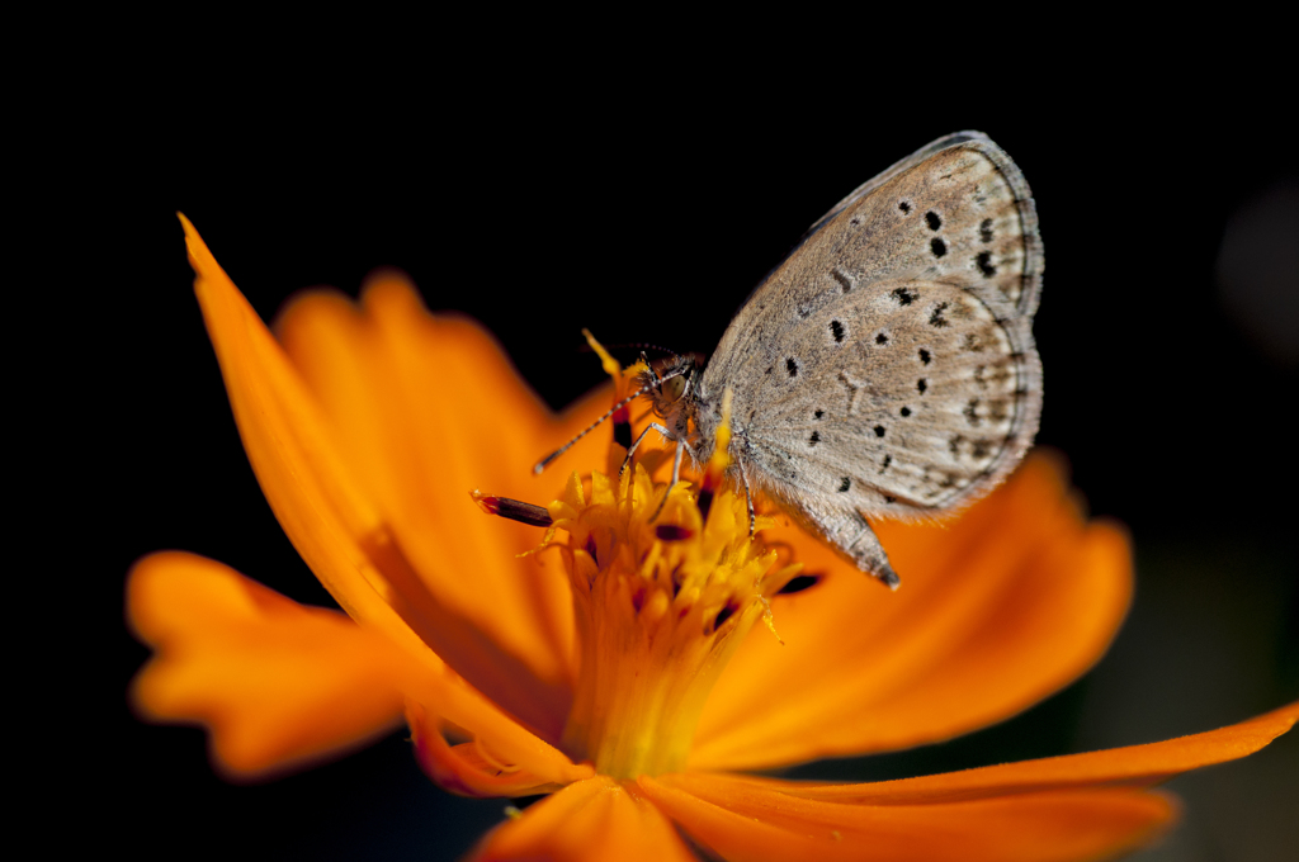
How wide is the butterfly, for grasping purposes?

1.1 cm.

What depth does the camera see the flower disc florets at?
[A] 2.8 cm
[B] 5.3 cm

B

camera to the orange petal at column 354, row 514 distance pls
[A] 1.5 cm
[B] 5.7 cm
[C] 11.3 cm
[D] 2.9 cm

B

